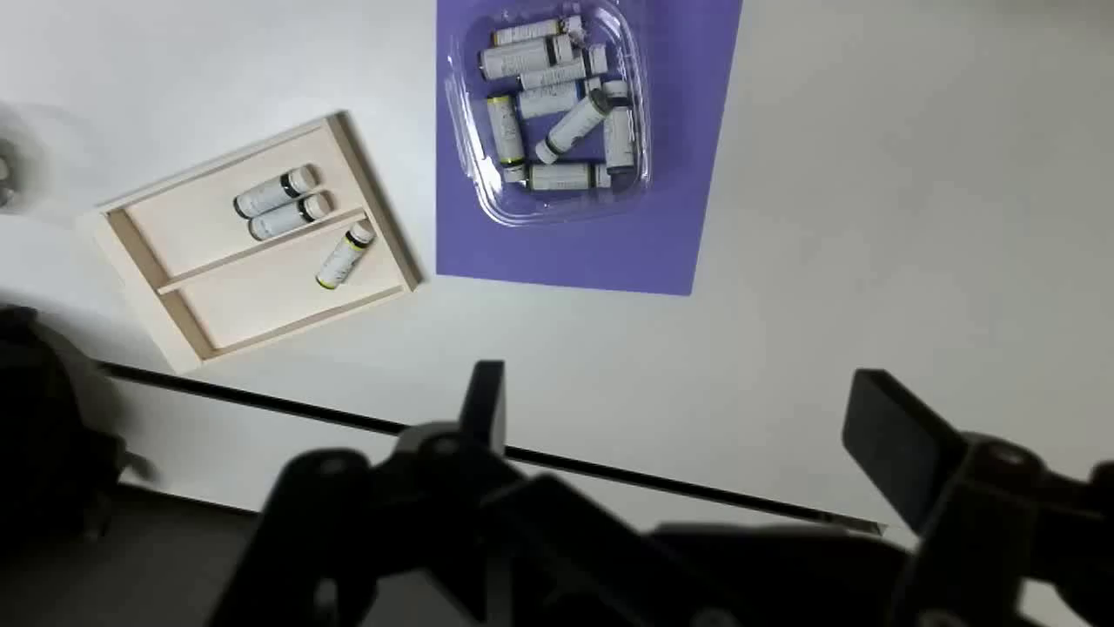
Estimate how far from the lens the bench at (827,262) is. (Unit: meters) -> It's 0.626 meters away.
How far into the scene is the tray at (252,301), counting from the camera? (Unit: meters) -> Close to 0.669 meters.
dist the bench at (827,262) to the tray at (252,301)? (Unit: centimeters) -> It's about 58.6 centimeters.
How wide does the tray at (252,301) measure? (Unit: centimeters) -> About 18.6 centimeters, judging by the image.
